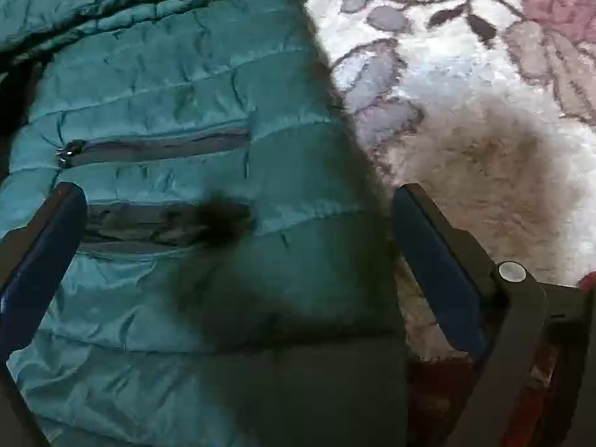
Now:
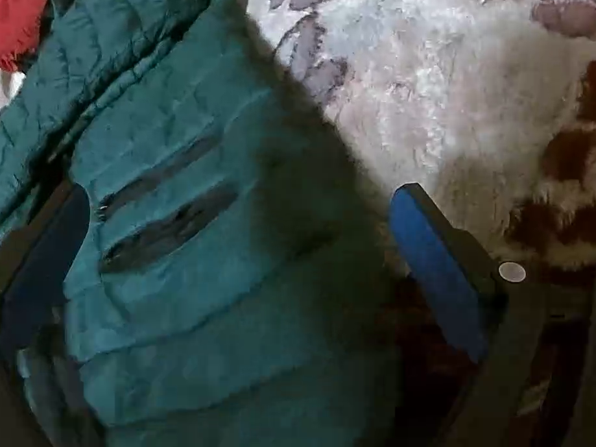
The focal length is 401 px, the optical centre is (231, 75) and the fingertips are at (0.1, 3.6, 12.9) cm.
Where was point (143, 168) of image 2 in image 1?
[136, 130]
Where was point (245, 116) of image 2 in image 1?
[292, 136]
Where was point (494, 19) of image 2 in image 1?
[570, 138]
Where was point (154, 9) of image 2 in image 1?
out of view
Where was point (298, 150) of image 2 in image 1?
[348, 209]
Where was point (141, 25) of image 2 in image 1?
out of view
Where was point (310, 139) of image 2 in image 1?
[364, 196]
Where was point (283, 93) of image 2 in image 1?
[341, 125]
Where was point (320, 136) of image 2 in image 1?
[374, 190]
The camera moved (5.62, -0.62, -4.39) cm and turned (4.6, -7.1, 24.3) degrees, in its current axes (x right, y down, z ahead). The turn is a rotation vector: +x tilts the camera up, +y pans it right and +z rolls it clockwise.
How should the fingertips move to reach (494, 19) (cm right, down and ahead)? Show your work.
Match in image 1: (570, 138)
Lens distortion: too large to triangulate
Depth ≈ 16.8 cm
Right of the camera ≈ 13.2 cm
Down from the camera ≈ -2.8 cm
From the fingertips = (right, down, depth) − fingertips = (13.2, -2.8, 16.8) − (0.1, 3.6, 12.9) = (13.1, -6.4, 3.9) cm
Between the fingers? no
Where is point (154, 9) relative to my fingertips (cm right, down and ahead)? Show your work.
Match in image 1: out of view, so can't triangulate
Depth ≈ 33.7 cm
Right of the camera ≈ -6.7 cm
Down from the camera ≈ -5.7 cm
From the fingertips = (right, down, depth) − fingertips = (-6.7, -5.7, 33.7) − (0.1, 3.6, 12.9) = (-6.8, -9.3, 20.8) cm
Between the fingers? no
